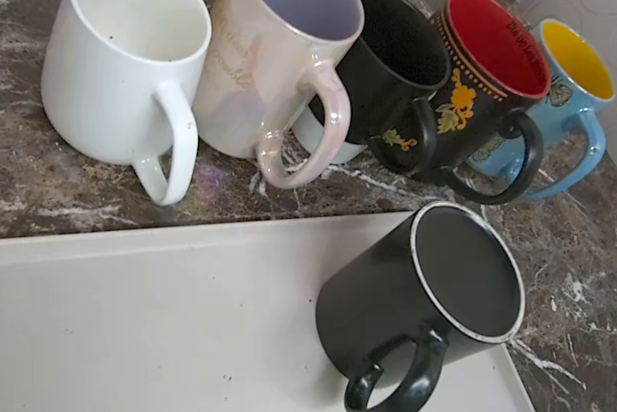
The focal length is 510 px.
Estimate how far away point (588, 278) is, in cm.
50.1
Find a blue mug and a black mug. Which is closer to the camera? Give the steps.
Blue mug: at (581, 93), depth ≈ 40.9 cm
Black mug: at (429, 292), depth ≈ 25.9 cm
Depths: 25.9 < 40.9
Closer: black mug
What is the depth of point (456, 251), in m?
0.283
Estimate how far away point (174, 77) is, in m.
0.279
